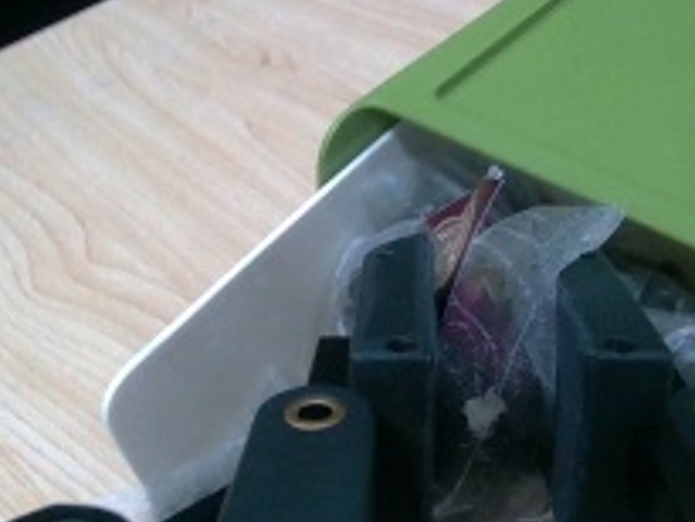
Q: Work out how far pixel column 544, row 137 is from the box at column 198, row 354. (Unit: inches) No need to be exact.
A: Just about 4in.
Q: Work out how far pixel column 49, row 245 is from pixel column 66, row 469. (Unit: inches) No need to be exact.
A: Just about 5in.
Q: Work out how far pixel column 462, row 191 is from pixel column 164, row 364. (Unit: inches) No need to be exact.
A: Just about 3in.
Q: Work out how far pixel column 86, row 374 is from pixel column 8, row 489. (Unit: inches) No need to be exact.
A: Just about 2in.
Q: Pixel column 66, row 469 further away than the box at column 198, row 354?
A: Yes
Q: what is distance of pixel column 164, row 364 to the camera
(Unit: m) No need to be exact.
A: The depth is 0.16m.
